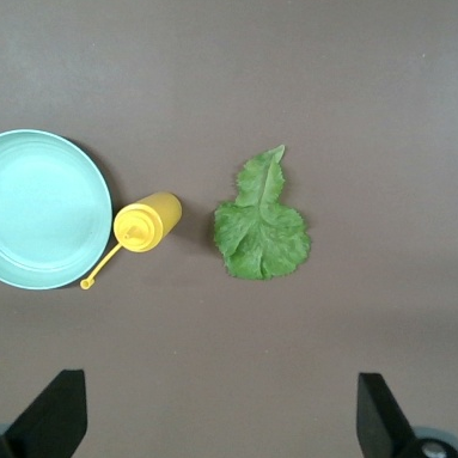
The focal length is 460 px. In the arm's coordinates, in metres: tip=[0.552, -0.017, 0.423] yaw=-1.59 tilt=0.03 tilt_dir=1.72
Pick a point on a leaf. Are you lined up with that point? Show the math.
Leaf: at (262, 242)
Going straight down, the gripper lands at: (253, 223)
Offset right in the image ≈ 0.010 m
Offset up in the image ≈ -0.025 m
Image right, in the arm's axes = (cos(yaw), sin(yaw)) = (cos(-1.59), sin(-1.59)) = (-0.019, -1.000)
Image up, in the arm's axes = (-sin(yaw), cos(yaw)) = (1.000, -0.019)
Move = offset right × image right + offset up × image up = 0.010 × (-0.019, -1.000) + (-0.025) × (1.000, -0.019) = (-0.025, -0.010) m
Goal = tip + move = (0.552, -0.017) + (-0.025, -0.010) = (0.527, -0.027) m
Length of the move = √((-0.025)² + (-0.010)²) = 0.027 m
Lined up (within 0.02 m)? 0.027 ≥ 0.02, so no
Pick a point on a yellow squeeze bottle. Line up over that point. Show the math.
Yellow squeeze bottle: at (142, 221)
Going straight down, the gripper lands at: (253, 223)
Offset right in the image ≈ -0.100 m
Offset up in the image ≈ 0.021 m
Image right, in the arm's axes = (cos(yaw), sin(yaw)) = (cos(-1.59), sin(-1.59)) = (-0.019, -1.000)
Image up, in the arm's axes = (-sin(yaw), cos(yaw)) = (1.000, -0.019)
Move = offset right × image right + offset up × image up = -0.100 × (-0.019, -1.000) + 0.021 × (1.000, -0.019) = (0.023, 0.100) m
Goal = tip + move = (0.552, -0.017) + (0.023, 0.100) = (0.575, 0.083) m
Length of the move = √(0.023² + 0.100²) = 0.103 m
Lined up before the move (within 0.02 m)? 0.103 ≥ 0.02, so no
